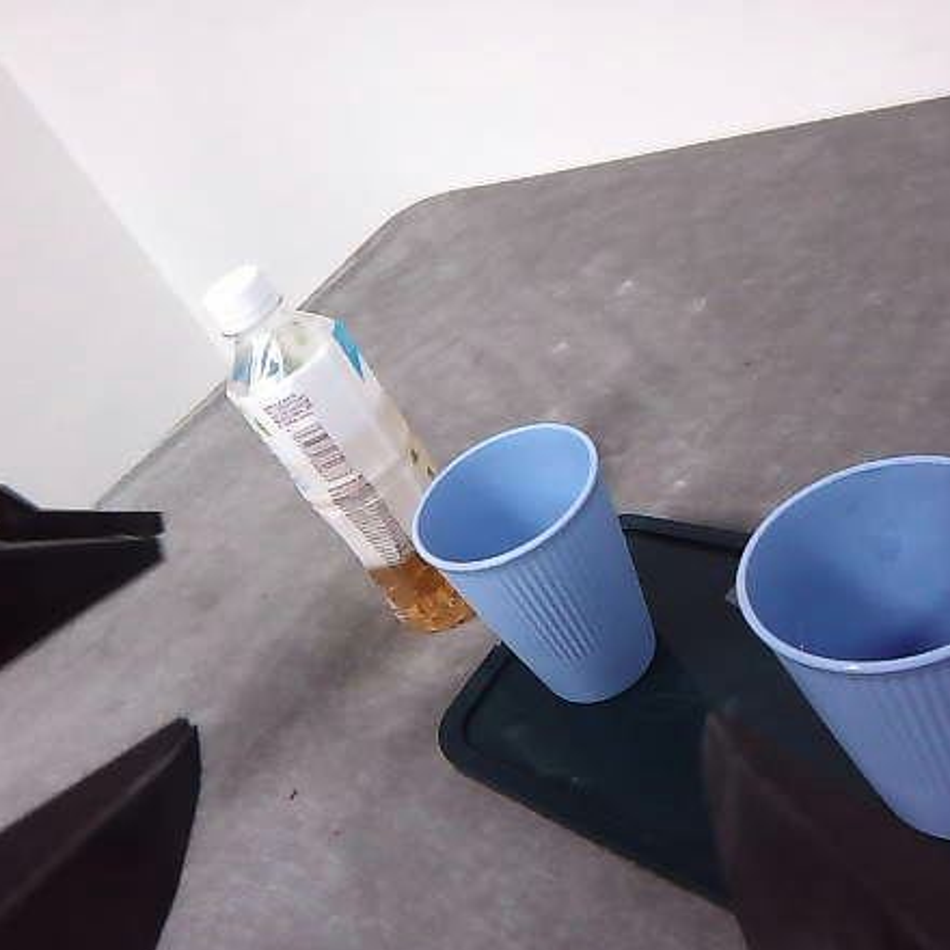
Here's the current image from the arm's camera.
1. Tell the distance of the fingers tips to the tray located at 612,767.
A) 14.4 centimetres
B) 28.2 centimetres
B
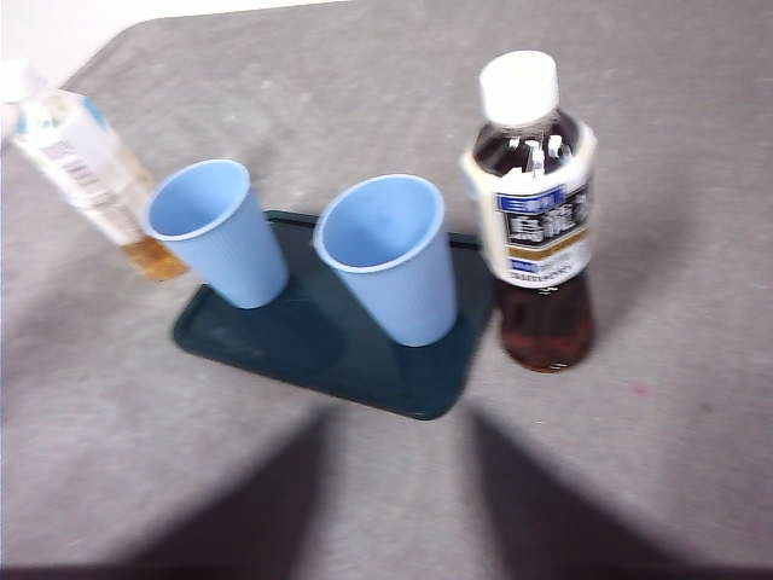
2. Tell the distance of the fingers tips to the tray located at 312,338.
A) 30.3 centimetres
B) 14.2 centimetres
A
